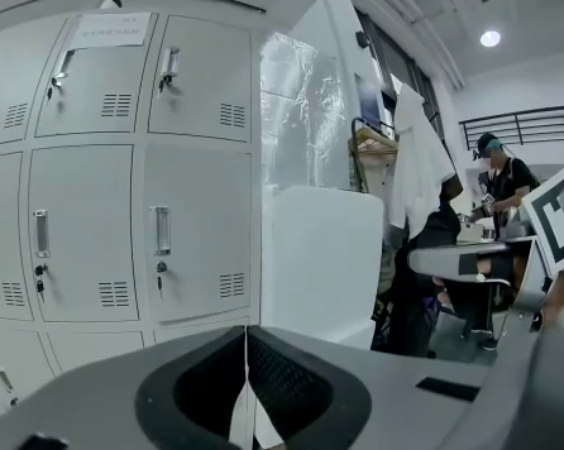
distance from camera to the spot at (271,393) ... 3.1in.
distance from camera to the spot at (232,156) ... 18.1in.
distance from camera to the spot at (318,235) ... 21.5in.
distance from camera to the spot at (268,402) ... 3.1in.
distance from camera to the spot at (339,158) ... 30.3in.
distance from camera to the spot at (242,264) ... 19.0in.
